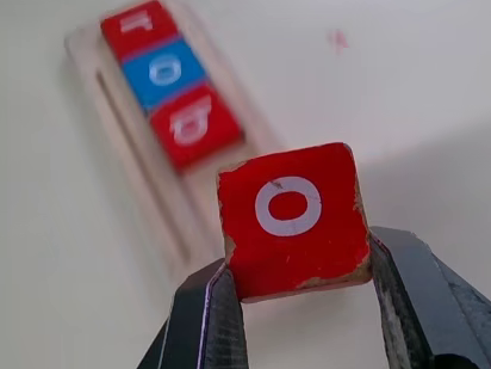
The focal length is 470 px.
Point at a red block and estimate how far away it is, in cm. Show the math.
Position in the image: (294, 227)
Endpoints: (224, 235), (363, 209)
Apparent span = √((363 − 224)² + (235 − 209)²) = 141 px
Real span ≈ 3.0 cm
Distance = focal length × real span / apparent span = 470 × 3.0 / 141 = 10.0 cm
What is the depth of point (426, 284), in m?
0.072
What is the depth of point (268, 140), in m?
0.188
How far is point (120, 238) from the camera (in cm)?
17.1
